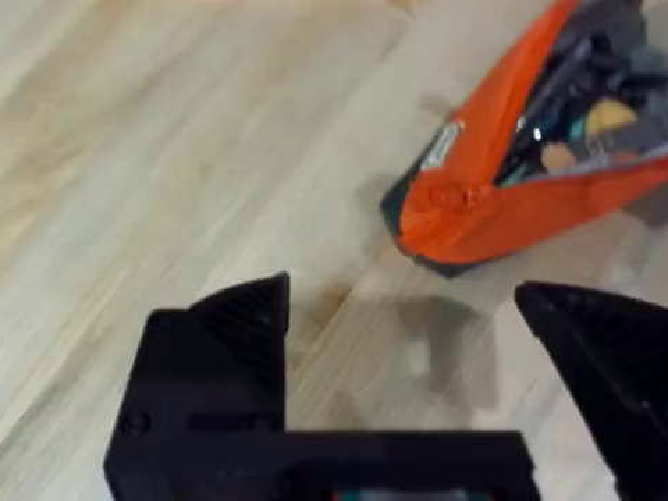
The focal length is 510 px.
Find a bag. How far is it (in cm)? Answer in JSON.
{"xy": [503, 195], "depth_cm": 29.6}
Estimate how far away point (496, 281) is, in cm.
36.8
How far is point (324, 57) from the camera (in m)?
0.410
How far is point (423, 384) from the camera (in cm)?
35.4
